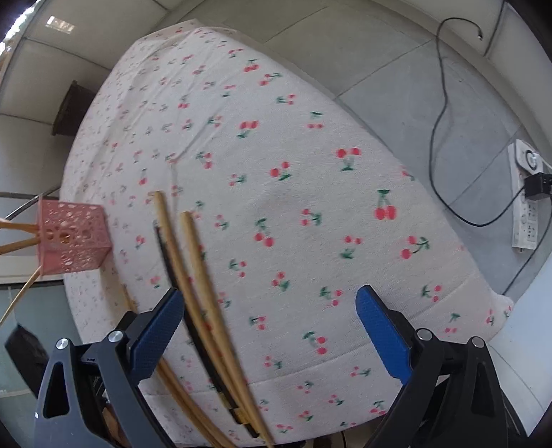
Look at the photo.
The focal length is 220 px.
Q1. What's the distance to the surface at (95, 263) from the camera position? Report lengths in inches. Tell me briefly.
A1. Roughly 8.7 inches.

Q2. Along the viewing direction, how far away is the surface at (267, 415)? Report lengths in inches. Tell me briefly.
A2. Around 5.2 inches.

Q3. Which has the larger depth value, the surface at (210, 249) or the surface at (422, 81)? Answer in a sentence.
A3. My answer is the surface at (422, 81).

Q4. Can you tell me which is farther away, the surface at (408, 84) or the surface at (428, 316)? Tell me briefly.
A4. Probably the surface at (408, 84).

Q5. Depth to the surface at (152, 244), please. Report lengths in inches. Answer in a sentence.
A5. I'd estimate 7.2 inches.

Q6. Distance of the surface at (408, 84) relative to the surface at (267, 415)? Report lengths in inches. Tell me briefly.
A6. Somewhere around 22.2 inches.

Q7. What is the direct line distance between the surface at (152, 244) and the surface at (95, 263)? Report lengths in inches. Tell me briefly.
A7. Around 5.5 inches.

